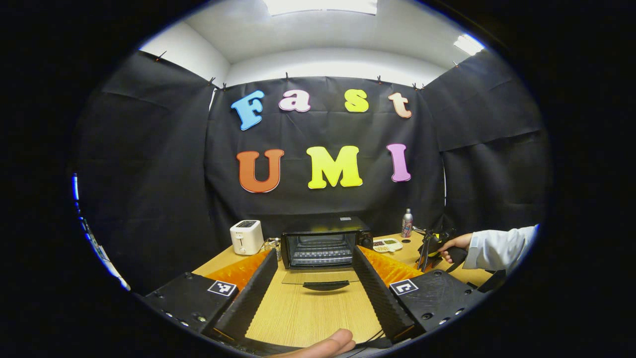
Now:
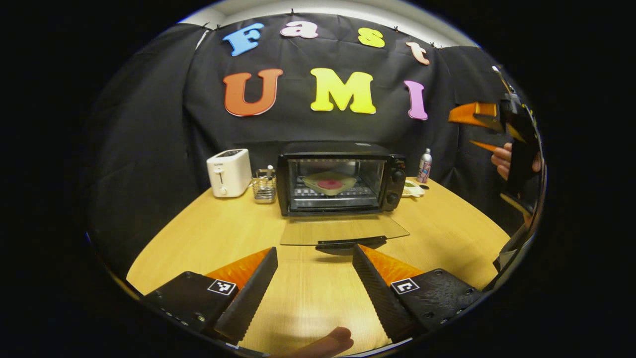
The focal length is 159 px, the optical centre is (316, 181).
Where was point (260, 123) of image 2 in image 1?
[268, 199]
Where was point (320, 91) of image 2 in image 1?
[315, 170]
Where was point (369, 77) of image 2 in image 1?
[356, 150]
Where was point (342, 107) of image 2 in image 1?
[333, 184]
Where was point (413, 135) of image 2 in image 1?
[399, 195]
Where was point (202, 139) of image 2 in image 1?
[221, 206]
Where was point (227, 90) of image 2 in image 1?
[241, 167]
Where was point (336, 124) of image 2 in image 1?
[329, 198]
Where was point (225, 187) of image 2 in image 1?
[244, 248]
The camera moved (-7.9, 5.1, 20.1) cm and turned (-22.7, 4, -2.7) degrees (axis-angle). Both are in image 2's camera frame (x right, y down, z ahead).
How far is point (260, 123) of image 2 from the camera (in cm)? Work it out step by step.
Same point in image 1: (268, 199)
Lens distortion: too large to triangulate
Depth by eye ≈ 68.1 cm
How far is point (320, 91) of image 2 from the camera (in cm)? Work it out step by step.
Same point in image 1: (315, 170)
Lens distortion: too large to triangulate
Depth by eye ≈ 65.7 cm
